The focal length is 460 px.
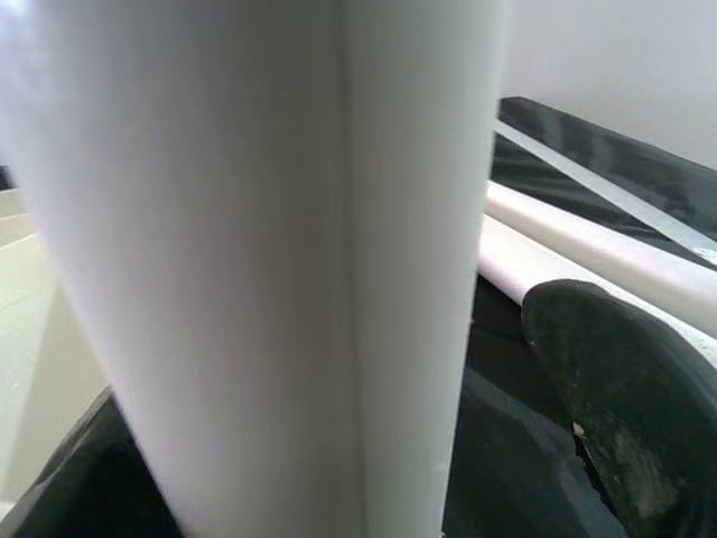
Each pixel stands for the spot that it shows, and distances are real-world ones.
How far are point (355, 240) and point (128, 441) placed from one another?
0.038 metres

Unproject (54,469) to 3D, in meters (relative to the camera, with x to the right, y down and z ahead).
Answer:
(-0.044, 0.029, 0.065)

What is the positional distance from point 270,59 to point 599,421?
0.216 feet

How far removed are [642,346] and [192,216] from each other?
6.4cm

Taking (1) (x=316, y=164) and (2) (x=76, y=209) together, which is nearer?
(1) (x=316, y=164)

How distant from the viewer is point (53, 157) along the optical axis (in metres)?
0.074

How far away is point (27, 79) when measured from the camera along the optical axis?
7.4 centimetres

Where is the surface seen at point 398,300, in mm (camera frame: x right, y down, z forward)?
(5, 5, 61)

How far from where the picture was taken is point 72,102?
0.065 meters

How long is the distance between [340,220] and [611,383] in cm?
4.8

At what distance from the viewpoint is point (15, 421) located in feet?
0.721

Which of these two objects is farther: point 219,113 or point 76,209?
point 76,209

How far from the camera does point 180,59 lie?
5.0 centimetres

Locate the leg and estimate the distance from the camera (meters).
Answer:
(280, 269), 0.052 meters

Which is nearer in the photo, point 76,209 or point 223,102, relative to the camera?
point 223,102

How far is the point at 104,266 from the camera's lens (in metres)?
0.071

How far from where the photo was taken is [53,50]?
0.206 ft

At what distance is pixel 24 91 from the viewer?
0.247 ft
